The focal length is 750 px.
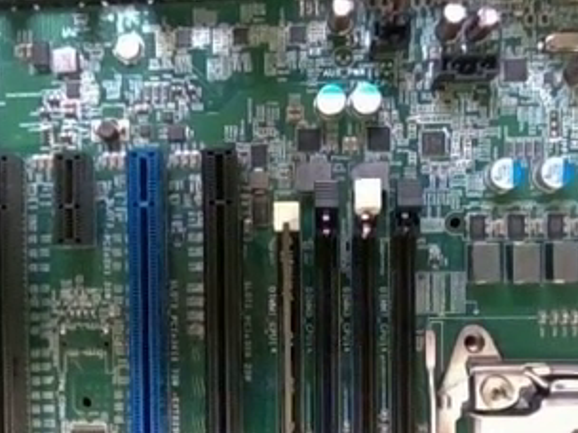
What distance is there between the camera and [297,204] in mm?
186

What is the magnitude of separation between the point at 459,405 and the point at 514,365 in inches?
0.71

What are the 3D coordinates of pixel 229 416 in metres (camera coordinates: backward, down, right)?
(-0.195, 0.053, -0.016)

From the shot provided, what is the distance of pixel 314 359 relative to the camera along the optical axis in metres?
0.20

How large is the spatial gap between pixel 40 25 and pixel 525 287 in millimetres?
152

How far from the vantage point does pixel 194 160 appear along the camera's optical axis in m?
0.21

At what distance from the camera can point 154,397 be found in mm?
196

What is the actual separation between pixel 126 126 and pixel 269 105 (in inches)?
1.58

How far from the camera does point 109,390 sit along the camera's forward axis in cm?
20.5

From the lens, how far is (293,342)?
0.20 metres

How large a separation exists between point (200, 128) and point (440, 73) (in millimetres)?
65

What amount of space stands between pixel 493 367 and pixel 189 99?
0.11 meters

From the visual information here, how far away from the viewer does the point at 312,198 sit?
8.06 inches

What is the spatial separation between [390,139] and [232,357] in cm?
7.3

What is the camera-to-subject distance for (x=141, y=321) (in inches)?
7.81

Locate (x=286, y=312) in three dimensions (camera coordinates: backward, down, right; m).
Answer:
(-0.202, 0.026, -0.001)

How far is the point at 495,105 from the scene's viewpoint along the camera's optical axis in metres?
0.21

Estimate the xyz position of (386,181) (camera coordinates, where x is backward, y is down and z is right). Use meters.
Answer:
(-0.198, -0.009, 0.025)
